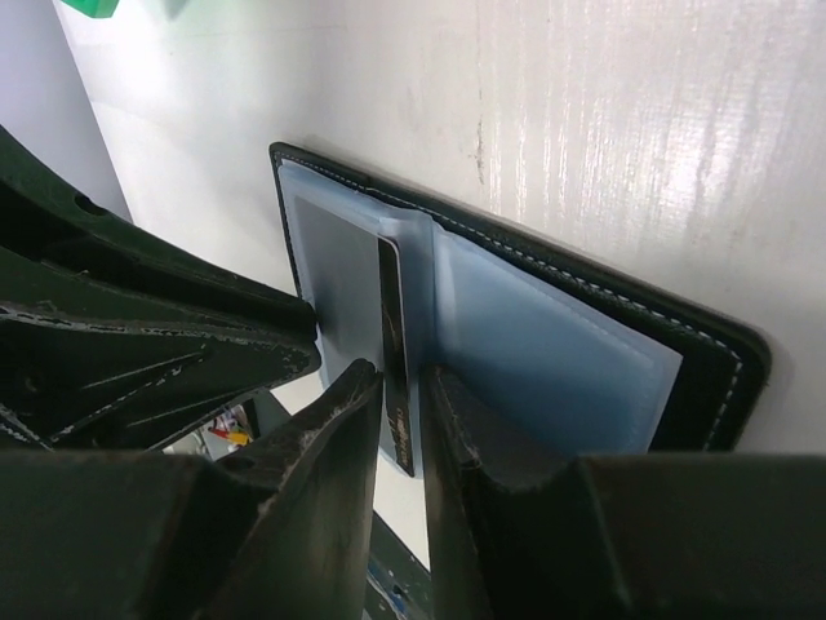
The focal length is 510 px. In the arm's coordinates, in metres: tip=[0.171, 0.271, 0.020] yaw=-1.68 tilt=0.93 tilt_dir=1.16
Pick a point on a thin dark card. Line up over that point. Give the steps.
Thin dark card: pixel (396, 393)
Going straight down, the gripper lands at: (401, 369)
Error right in the picture ≈ 0.000 m
Error up in the picture ≈ -0.009 m
Picture right, in the arm's axes = (cos(yaw), sin(yaw)) = (cos(-1.68), sin(-1.68)) = (-0.109, -0.994)
Picture up, in the arm's axes = (-sin(yaw), cos(yaw)) = (0.994, -0.109)
Move = error right × picture right + error up × picture up = 0.000 × (-0.109, -0.994) + (-0.009) × (0.994, -0.109) = (-0.009, 0.001) m
Goal = tip + move = (0.171, 0.271) + (-0.009, 0.001) = (0.162, 0.272) m
Distance to move = √((-0.009)² + 0.001²) = 0.009 m
Lined up before moving (within 0.02 m)? 0.009 < 0.02, so yes
